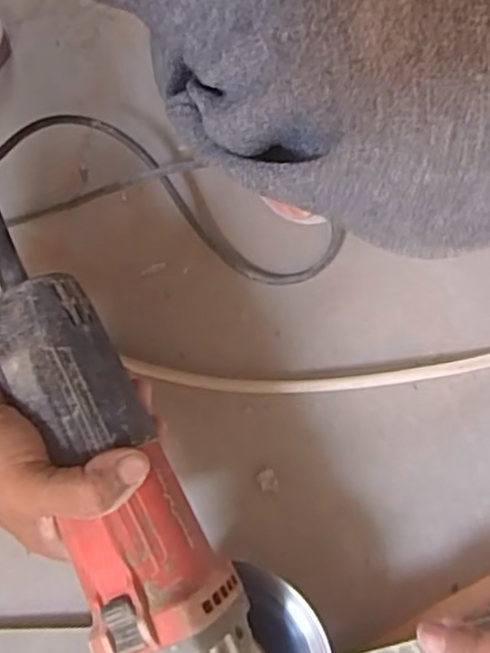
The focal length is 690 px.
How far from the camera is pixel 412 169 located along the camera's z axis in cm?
14.7

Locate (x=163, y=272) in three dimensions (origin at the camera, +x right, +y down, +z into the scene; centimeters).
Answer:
(-6.0, -3.9, 49.0)

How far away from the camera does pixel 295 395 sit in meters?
0.468

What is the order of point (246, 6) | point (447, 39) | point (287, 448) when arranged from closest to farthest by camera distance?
point (447, 39) → point (246, 6) → point (287, 448)

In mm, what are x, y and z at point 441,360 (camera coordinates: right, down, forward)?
(133, 23, 478)

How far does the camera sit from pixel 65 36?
0.549 m

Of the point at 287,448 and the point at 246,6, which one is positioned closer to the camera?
the point at 246,6

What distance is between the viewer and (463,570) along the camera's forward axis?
0.438m

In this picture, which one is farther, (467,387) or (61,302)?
(467,387)

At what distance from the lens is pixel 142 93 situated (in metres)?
0.526

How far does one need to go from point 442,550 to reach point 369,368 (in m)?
0.122

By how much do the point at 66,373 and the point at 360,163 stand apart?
0.218m

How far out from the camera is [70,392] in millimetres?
326

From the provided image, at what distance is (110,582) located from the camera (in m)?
0.312

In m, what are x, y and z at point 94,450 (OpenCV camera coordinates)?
(-0.071, 0.058, 0.321)

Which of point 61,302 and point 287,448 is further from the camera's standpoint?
point 287,448

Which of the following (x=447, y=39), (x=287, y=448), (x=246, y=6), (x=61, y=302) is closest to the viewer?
(x=447, y=39)

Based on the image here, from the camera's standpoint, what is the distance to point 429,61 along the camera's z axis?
12.7 centimetres

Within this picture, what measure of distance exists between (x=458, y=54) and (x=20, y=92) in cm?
48.2

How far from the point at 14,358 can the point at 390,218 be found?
22.1 cm

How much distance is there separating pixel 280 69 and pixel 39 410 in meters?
0.226

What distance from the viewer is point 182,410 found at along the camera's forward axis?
0.447 metres

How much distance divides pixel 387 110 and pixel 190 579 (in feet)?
0.806
